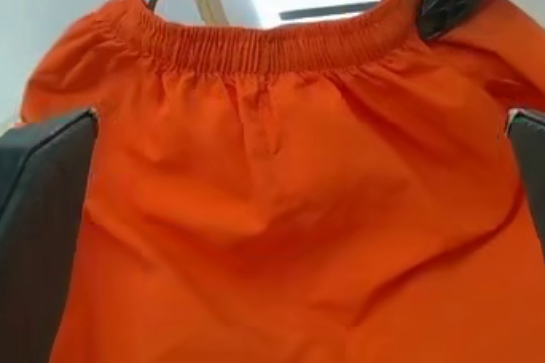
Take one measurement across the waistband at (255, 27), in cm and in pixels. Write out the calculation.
Physical size: about 15.1 cm
Edges: (118, 35), (412, 19)
Size in the image = sqrt((412 - 118)^2 + (35 - 19)^2) = 294 px
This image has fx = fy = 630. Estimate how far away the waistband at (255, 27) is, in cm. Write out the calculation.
Depth = focal length * physical size / size in the image = 630 * 15.1 / 294 = 32.4 cm
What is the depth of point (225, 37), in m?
0.313
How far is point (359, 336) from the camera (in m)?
0.298
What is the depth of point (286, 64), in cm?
31.6
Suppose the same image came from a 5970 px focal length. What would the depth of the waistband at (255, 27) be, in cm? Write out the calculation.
Depth = focal length * physical size / size in the image = 5970 * 15.1 / 294 = 306.6 cm
